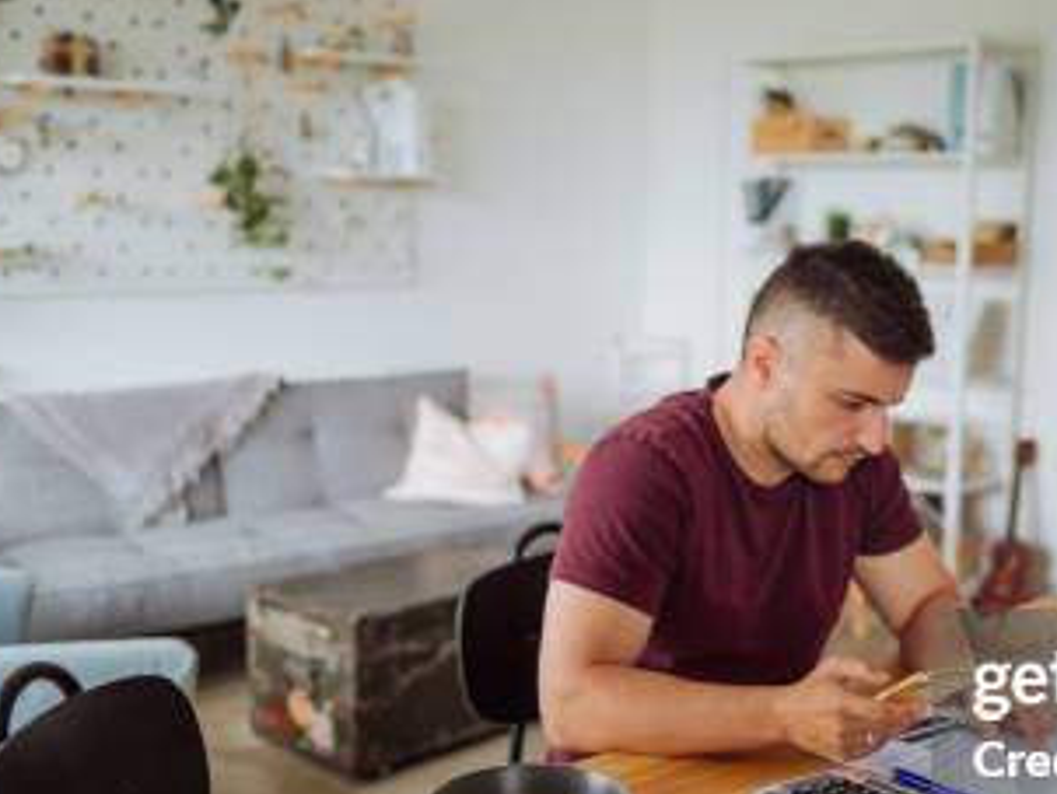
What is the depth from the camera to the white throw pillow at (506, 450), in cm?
489.5
